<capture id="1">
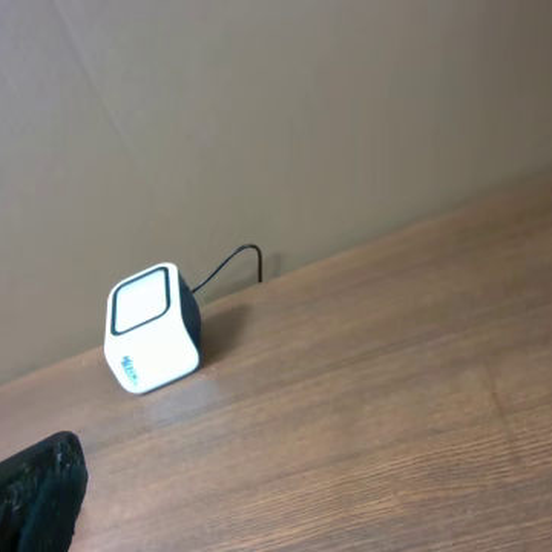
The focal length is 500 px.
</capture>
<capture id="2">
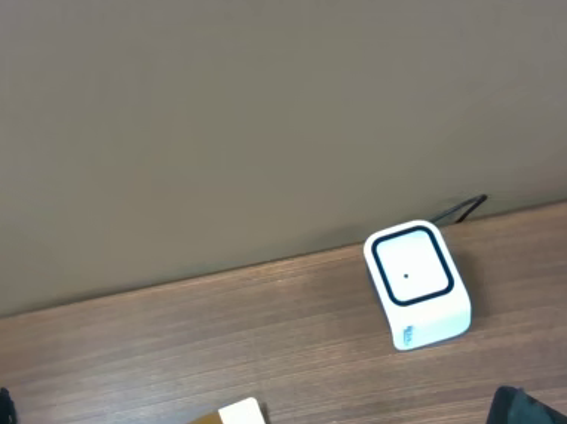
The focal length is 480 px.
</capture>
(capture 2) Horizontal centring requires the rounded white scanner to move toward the left.
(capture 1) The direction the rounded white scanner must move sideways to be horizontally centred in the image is right.
